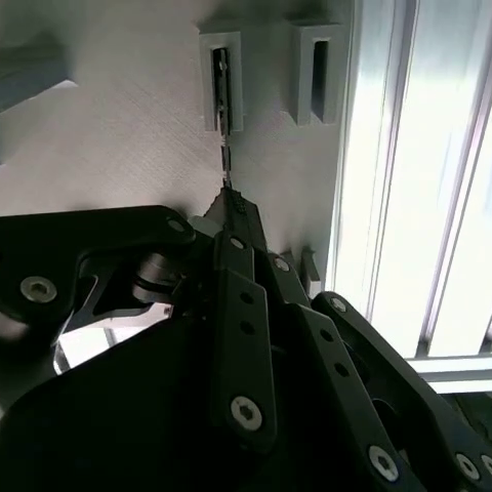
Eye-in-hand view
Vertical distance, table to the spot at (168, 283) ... 0.092 m
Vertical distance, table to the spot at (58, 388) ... 0.141 m
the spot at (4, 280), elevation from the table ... 0.123 m
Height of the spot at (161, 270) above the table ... 0.092 m
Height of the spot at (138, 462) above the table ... 0.150 m
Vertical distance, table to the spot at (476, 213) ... 0.000 m
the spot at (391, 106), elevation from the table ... 0.000 m
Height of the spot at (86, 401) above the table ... 0.142 m
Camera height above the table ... 0.183 m
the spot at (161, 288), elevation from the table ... 0.093 m
